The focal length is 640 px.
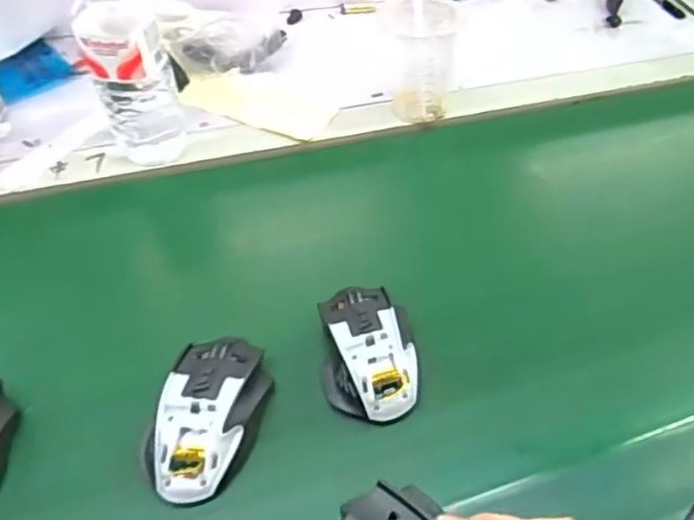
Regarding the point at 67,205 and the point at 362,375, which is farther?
the point at 67,205

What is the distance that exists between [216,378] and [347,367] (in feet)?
0.307

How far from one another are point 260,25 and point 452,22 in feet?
1.059

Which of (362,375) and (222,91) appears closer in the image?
(362,375)

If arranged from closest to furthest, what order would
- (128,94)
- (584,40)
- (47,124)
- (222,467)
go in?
1. (222,467)
2. (128,94)
3. (47,124)
4. (584,40)

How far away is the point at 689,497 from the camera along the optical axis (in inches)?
19.06

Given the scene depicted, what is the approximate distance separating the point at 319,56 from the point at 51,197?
0.349m

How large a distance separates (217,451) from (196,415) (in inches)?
1.15

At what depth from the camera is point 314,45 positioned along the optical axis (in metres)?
0.844

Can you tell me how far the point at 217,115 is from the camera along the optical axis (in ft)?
2.409

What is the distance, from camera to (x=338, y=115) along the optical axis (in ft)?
2.438

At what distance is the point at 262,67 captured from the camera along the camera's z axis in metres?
0.817

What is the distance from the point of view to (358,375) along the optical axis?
1.650 ft

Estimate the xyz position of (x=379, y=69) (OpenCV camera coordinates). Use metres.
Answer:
(0.042, -0.241, 0.789)

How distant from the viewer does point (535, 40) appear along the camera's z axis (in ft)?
2.806

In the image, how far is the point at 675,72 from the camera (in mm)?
755

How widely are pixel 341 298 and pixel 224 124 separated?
0.293 m

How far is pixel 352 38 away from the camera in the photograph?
85.0 centimetres

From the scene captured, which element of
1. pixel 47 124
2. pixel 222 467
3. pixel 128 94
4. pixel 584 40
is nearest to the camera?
pixel 222 467

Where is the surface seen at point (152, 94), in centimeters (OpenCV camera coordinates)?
(-18.3, -16.2, 64.1)

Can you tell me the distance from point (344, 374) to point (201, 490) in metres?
0.119

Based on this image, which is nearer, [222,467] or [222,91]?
[222,467]

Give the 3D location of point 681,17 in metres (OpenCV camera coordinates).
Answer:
(0.493, -0.358, 0.848)
